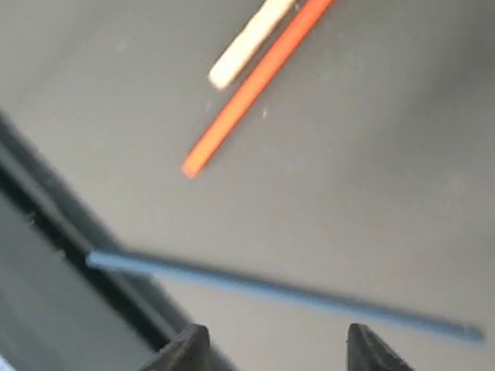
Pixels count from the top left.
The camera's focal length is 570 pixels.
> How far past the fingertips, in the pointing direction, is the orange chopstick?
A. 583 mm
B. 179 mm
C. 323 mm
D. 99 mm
D. 99 mm
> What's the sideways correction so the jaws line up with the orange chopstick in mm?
right 6 mm
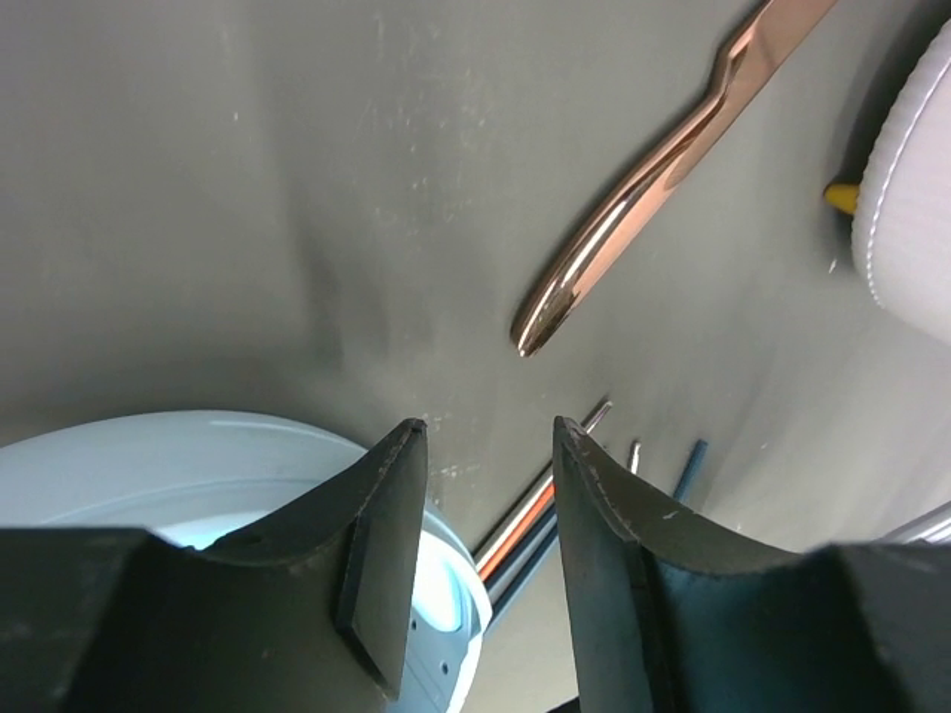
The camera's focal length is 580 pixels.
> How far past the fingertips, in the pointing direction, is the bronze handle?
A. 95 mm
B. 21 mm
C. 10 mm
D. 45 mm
A. 95 mm
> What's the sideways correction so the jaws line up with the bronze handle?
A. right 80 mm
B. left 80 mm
A. right 80 mm
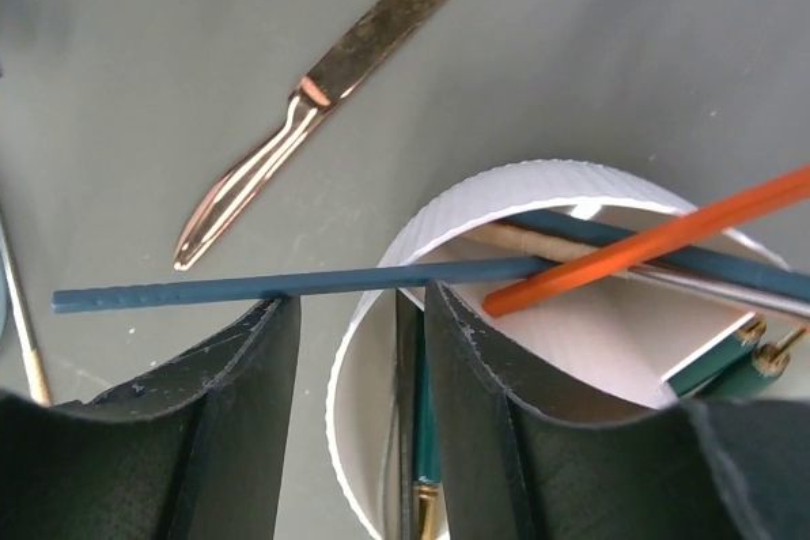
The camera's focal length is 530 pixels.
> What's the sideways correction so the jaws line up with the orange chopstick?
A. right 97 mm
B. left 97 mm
A. right 97 mm
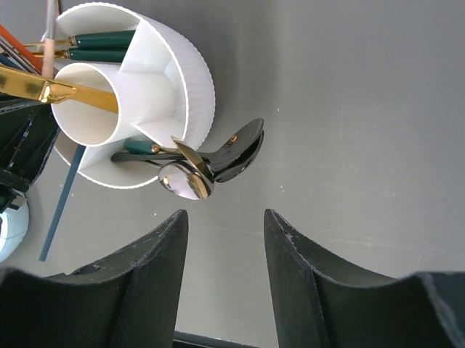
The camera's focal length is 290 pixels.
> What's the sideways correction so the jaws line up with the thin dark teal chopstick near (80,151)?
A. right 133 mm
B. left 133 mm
B. left 133 mm
